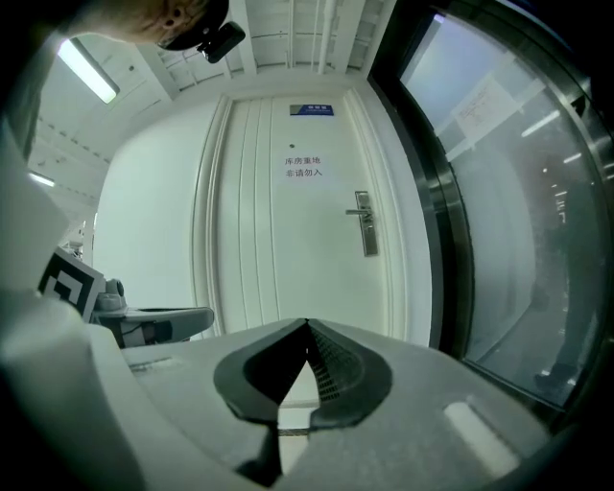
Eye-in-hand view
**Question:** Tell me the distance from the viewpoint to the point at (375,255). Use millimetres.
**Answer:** Looks like 653 millimetres.

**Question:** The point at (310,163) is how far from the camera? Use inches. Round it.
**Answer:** Estimated at 27 inches.

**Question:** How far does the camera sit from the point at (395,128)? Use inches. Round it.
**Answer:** Maybe 28 inches.

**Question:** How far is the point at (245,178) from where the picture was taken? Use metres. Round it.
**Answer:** Around 0.66 metres.

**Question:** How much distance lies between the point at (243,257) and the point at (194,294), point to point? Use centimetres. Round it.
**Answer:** Close to 29 centimetres.

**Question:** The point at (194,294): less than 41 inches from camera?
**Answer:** Yes

